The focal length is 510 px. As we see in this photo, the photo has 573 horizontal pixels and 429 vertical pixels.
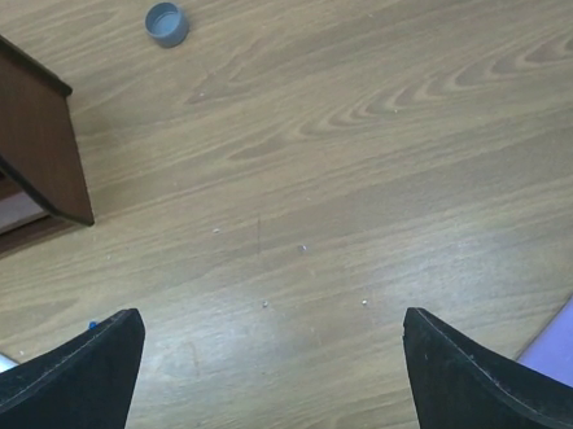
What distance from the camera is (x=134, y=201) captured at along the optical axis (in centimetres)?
41.0

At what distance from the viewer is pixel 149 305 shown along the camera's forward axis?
1.263ft

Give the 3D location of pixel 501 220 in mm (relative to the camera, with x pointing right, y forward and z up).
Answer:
(146, 344, -5)

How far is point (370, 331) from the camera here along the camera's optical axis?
0.345 m

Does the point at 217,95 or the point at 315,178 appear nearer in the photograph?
the point at 315,178

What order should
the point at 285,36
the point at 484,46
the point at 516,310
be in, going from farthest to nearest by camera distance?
1. the point at 285,36
2. the point at 484,46
3. the point at 516,310

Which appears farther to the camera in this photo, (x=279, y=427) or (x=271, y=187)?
(x=271, y=187)

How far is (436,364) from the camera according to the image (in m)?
0.112

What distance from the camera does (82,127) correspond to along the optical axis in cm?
43.8

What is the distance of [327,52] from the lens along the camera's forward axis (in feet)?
1.325

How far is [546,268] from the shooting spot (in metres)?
0.330

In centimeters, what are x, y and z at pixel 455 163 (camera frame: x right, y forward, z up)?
(11.9, 36.0, 3.5)

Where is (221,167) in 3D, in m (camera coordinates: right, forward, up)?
(-0.051, 0.400, 0.036)

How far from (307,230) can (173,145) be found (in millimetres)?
132

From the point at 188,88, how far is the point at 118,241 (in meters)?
0.136

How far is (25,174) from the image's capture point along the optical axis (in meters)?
0.345

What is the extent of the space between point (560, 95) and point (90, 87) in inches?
14.61

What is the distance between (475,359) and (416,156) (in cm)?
28.5

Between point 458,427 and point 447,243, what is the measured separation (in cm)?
26.4

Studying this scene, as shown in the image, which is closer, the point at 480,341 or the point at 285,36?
the point at 480,341

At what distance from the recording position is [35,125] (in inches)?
15.08

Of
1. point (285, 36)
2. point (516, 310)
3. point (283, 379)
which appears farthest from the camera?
point (285, 36)

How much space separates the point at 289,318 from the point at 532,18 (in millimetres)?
278
